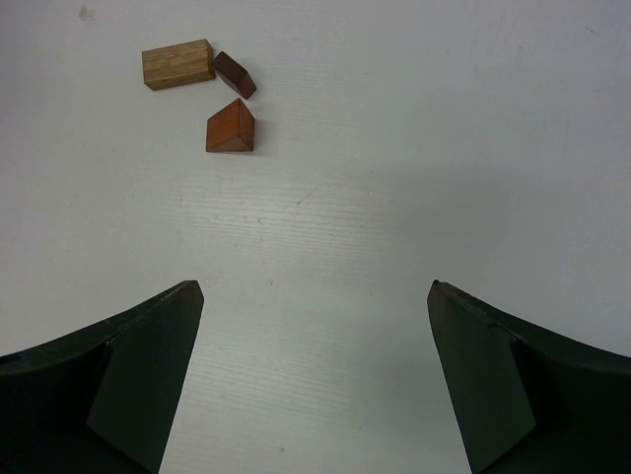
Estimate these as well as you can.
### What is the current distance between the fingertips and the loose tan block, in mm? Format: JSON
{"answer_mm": 266}

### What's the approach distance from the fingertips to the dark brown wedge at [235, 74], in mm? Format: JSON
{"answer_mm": 210}

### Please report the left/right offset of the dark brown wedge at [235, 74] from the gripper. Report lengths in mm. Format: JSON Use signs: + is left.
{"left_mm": 62}

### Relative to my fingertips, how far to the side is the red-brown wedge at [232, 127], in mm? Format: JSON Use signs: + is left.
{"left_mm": 62}

